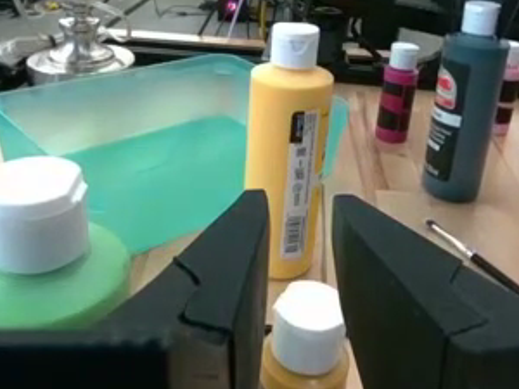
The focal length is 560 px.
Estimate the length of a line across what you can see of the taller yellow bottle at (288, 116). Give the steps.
True span ≈ 16.5 cm
Edges: (275, 277), (297, 22)
Apparent span = √((297 − 275)² + (277 − 22)²) = 256 px
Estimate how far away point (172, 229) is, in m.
0.415
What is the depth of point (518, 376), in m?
0.046
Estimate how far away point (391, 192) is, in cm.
48.5
